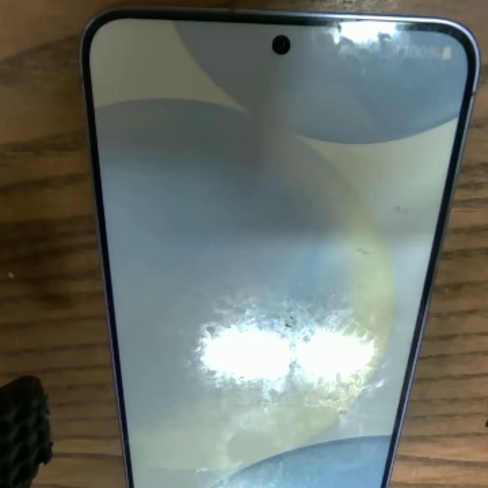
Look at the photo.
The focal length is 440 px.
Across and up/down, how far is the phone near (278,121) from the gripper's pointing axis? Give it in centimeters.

0.5cm to the right and 5.5cm up

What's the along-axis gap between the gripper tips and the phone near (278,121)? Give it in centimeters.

2.0cm

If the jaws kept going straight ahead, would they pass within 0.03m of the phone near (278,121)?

no

